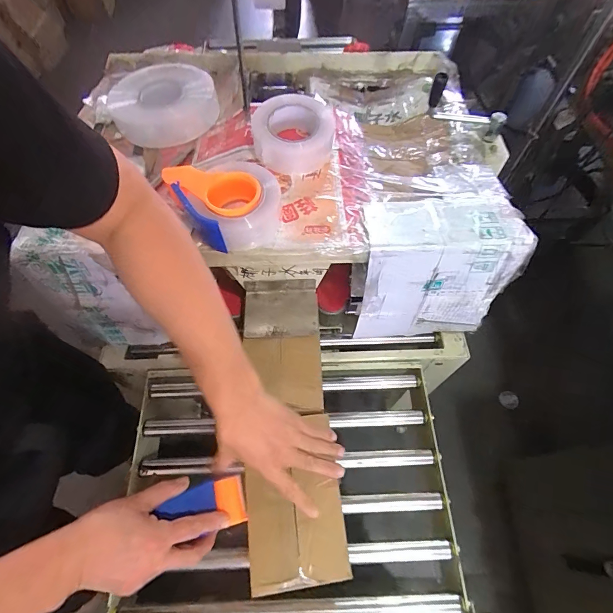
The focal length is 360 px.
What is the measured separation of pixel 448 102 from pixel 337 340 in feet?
1.650

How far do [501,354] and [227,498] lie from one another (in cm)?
158.3

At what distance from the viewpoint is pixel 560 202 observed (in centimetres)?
128.3

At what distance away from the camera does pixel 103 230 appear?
14.02 inches

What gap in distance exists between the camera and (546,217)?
135.3cm

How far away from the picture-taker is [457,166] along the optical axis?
0.597m

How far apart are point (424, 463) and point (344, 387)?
190mm

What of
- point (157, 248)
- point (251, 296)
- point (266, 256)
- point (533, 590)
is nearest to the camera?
point (157, 248)

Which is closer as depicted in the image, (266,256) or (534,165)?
(266,256)

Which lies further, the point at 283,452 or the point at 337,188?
the point at 337,188

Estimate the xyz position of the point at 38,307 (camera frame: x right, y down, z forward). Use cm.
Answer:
(-41.9, 0.2, 56.1)

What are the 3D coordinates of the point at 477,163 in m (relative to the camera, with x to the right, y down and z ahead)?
(0.285, -0.238, 0.597)

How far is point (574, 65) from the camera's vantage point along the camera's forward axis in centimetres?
90.4

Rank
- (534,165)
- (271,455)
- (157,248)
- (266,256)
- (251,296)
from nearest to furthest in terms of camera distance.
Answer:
1. (157,248)
2. (271,455)
3. (266,256)
4. (251,296)
5. (534,165)

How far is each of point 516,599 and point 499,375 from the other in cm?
95.8

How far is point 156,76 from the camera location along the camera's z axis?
0.618 m

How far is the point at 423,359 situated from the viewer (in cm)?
71.2

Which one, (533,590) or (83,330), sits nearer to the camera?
(83,330)

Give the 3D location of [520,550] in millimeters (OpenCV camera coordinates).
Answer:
(578, 661, 972)

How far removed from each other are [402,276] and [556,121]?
0.867m

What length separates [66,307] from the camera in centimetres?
57.1

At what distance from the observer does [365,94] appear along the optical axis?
73.8 cm

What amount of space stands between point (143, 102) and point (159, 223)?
0.376m
